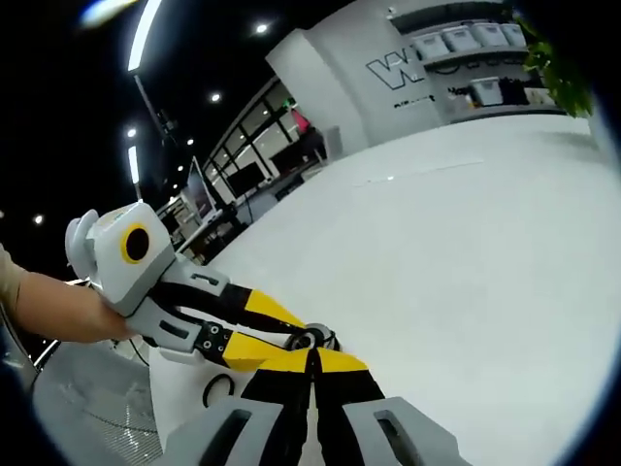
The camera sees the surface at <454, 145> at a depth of 38.4 cm.
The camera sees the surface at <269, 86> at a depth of 238.3 cm.
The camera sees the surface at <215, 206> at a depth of 65.5 cm.
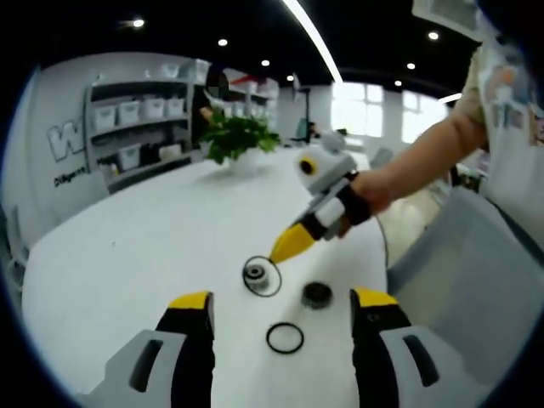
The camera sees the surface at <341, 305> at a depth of 21.6 cm.
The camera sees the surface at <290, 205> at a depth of 51.2 cm.
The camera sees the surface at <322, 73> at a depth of 401.4 cm.
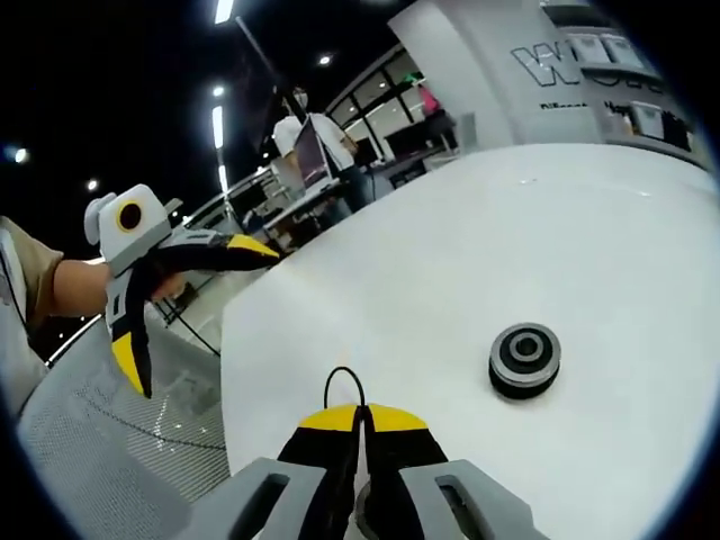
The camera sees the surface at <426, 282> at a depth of 22.8 cm.
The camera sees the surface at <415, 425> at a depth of 7.7 cm.
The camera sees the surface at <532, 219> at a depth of 22.9 cm.
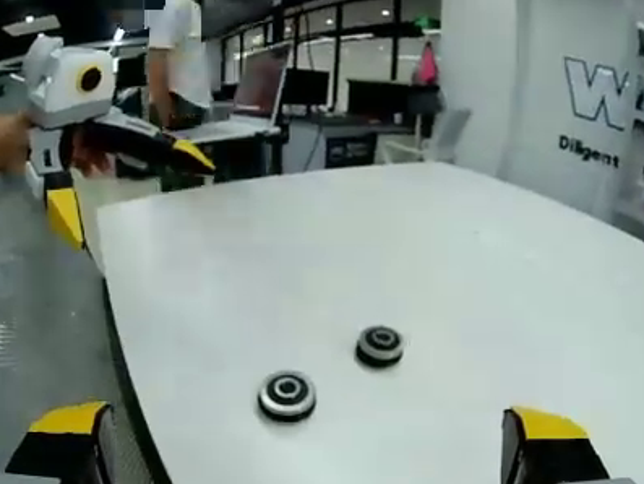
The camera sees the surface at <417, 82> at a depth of 224.4 cm.
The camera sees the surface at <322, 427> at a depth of 22.3 cm.
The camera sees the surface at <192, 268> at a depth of 40.9 cm.
